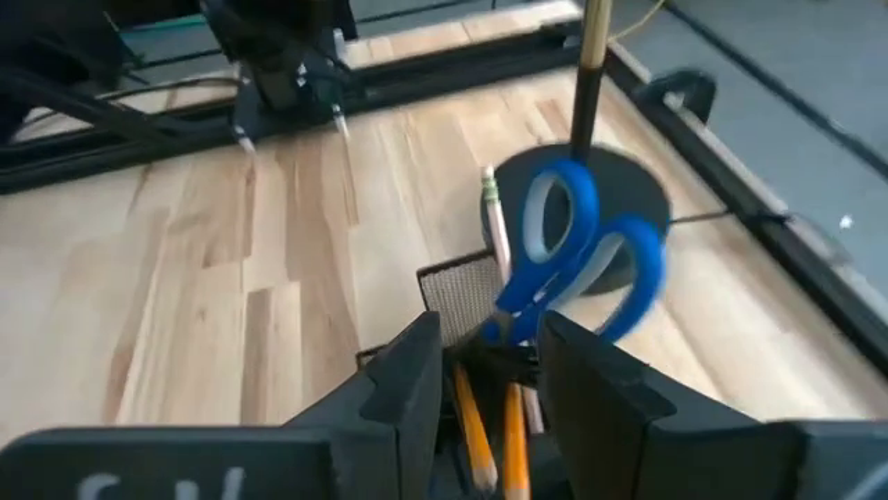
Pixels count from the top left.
gripper has to go right for the scissors at pixel 576,264?
yes
Quick check: fingertips to the scissors at pixel 576,264, along the approach axis, how far? Roughly is fine.
7 cm
